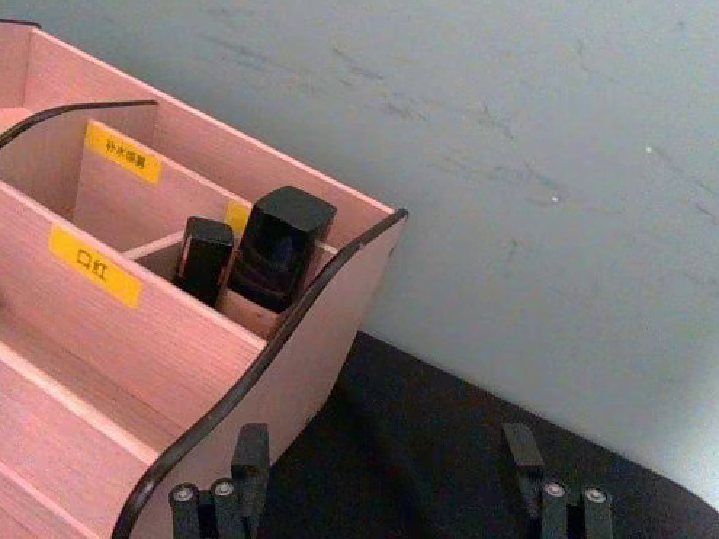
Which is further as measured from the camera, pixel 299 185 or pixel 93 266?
pixel 299 185

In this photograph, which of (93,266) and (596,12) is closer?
(93,266)

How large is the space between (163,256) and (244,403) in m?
0.098

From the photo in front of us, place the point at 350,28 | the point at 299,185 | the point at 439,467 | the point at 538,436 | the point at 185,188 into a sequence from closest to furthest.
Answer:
the point at 185,188
the point at 299,185
the point at 439,467
the point at 350,28
the point at 538,436

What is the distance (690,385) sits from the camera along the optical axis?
402 millimetres

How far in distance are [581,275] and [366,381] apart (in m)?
0.165

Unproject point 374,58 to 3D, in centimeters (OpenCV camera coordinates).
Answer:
(1.0, -14.1, 38.0)

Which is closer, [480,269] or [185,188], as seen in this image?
[185,188]

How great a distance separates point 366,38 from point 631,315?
261 mm

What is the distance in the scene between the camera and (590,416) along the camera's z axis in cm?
43.2

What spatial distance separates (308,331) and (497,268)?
0.699 feet

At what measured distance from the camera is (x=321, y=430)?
0.337 meters

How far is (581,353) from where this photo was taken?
16.35 inches

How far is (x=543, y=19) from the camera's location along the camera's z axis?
343mm

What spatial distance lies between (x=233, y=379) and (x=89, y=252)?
0.081 meters

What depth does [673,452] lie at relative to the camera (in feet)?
1.392

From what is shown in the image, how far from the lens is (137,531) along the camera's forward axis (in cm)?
16.9

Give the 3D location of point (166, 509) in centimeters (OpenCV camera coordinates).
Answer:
(-6.2, 7.7, 18.4)

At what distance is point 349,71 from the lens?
387 mm

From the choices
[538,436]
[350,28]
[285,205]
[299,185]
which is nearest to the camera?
[285,205]

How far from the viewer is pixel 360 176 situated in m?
0.413

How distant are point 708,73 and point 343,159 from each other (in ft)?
0.764

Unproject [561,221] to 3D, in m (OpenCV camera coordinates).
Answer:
(0.136, -0.032, 0.385)
